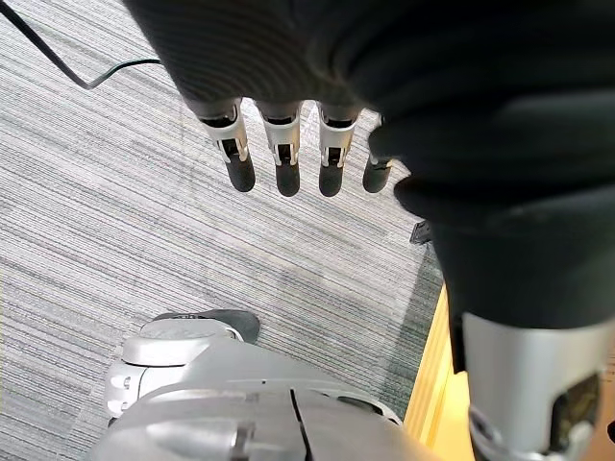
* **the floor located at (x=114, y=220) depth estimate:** 20.8 inches
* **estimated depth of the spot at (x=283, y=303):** 22.5 inches
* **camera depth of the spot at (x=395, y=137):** 2.4 inches
